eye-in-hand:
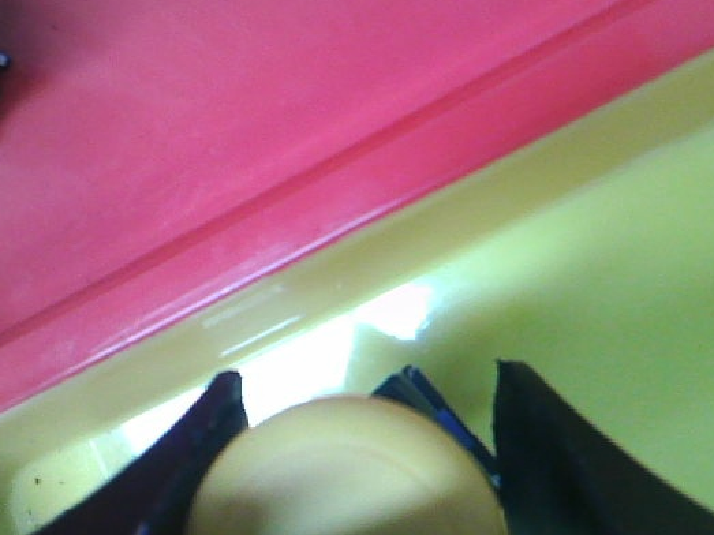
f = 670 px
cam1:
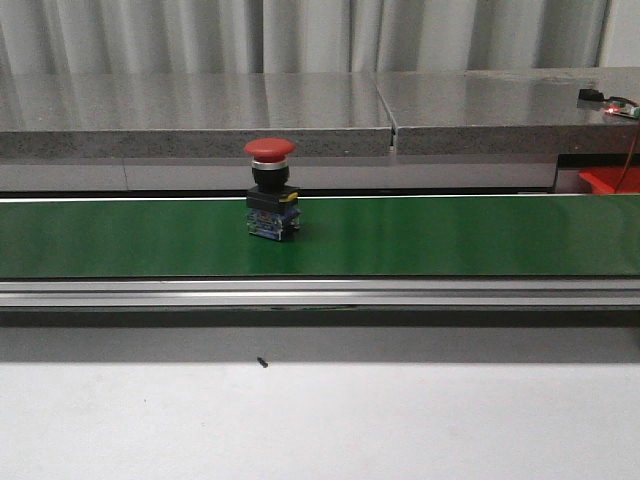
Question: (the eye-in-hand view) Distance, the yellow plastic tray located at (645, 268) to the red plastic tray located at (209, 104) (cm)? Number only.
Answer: 11

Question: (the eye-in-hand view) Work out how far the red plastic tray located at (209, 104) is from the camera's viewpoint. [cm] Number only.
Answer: 17

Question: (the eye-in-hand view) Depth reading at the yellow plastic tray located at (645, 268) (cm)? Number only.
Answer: 15

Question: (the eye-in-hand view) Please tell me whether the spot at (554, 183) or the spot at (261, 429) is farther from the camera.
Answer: spot at (554, 183)

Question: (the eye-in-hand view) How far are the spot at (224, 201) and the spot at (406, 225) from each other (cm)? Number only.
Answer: 5

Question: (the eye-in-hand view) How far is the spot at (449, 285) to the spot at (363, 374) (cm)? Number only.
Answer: 3

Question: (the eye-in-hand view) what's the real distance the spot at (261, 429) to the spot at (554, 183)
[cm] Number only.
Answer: 10

